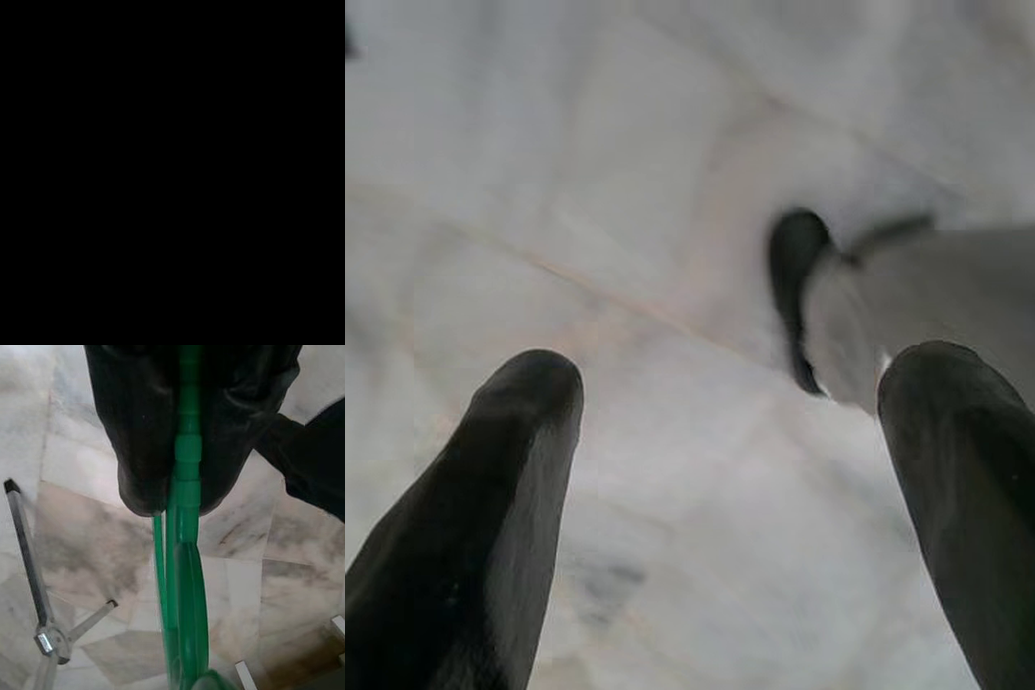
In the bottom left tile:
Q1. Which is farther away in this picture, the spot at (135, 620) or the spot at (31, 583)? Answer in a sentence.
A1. Between the spot at (31, 583) and the spot at (135, 620), the one that lies farther from the camera is the spot at (135, 620).

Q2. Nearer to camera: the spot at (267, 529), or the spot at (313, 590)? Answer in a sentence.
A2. Between the spot at (267, 529) and the spot at (313, 590), the one closer to the camera is the spot at (267, 529).

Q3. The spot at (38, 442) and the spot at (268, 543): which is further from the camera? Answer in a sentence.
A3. Depth comparison of the spot at (38, 442) and the spot at (268, 543): the farther is the spot at (268, 543).

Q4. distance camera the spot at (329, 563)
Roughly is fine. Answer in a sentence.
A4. From the lens, the spot at (329, 563) is about 102 centimetres away.

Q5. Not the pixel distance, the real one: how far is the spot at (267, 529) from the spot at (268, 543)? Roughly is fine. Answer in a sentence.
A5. Taking depth into account, the spot at (267, 529) and the spot at (268, 543) are 5 centimetres apart.

